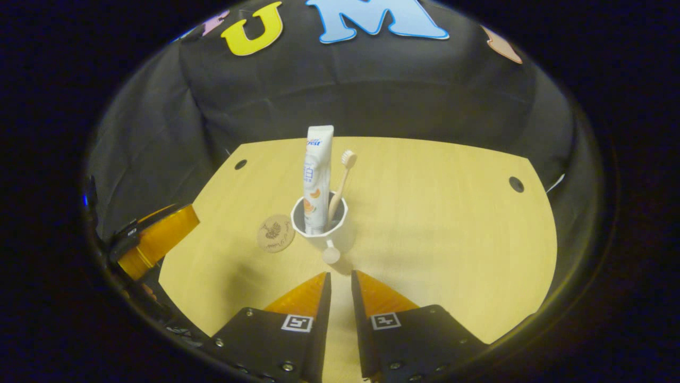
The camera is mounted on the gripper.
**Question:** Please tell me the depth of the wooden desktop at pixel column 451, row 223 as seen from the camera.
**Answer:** 25.0cm.

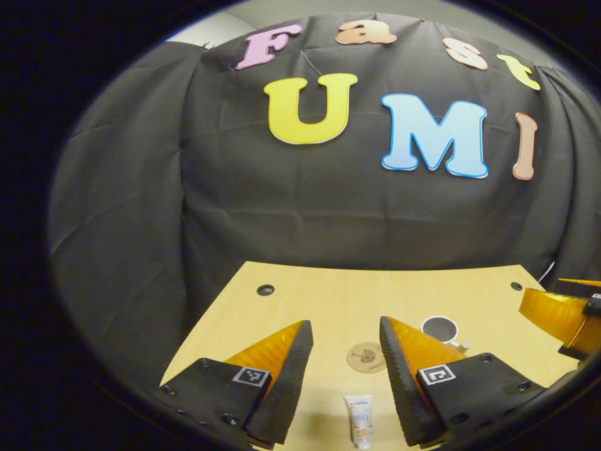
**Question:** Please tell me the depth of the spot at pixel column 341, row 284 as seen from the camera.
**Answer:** 58.4cm.

